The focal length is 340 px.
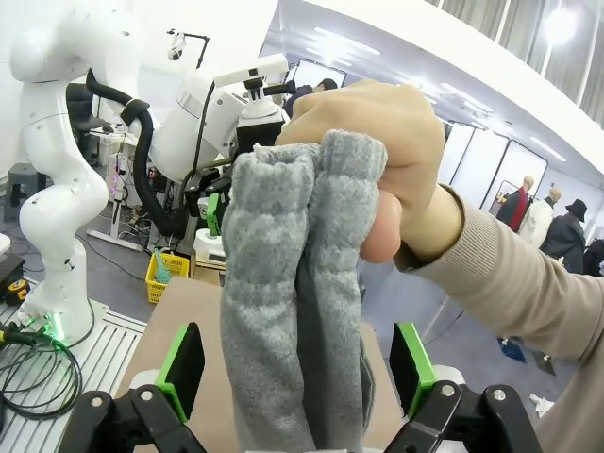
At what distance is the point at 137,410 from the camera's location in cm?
8.7

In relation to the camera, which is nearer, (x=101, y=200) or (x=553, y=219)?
(x=101, y=200)

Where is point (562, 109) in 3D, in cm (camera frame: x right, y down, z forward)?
(363.9, -182.1, 356.6)

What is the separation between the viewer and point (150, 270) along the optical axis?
2.008 metres

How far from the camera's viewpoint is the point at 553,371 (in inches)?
103.89

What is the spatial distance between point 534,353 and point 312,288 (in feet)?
12.679

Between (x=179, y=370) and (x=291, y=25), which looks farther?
(x=291, y=25)

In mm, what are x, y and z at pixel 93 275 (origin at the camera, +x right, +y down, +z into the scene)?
(-1378, 232, 1986)

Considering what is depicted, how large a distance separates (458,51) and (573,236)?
2499 millimetres

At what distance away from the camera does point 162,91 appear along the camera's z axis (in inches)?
92.97

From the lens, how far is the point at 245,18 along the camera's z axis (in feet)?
10.740

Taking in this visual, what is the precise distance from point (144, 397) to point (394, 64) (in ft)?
18.746

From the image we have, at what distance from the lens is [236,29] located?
10.913 feet

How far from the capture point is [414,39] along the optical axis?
338.7 centimetres

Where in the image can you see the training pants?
(298,311)

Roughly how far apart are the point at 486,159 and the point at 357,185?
5721 mm

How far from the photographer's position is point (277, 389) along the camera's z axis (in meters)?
0.109

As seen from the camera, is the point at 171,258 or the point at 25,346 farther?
the point at 171,258
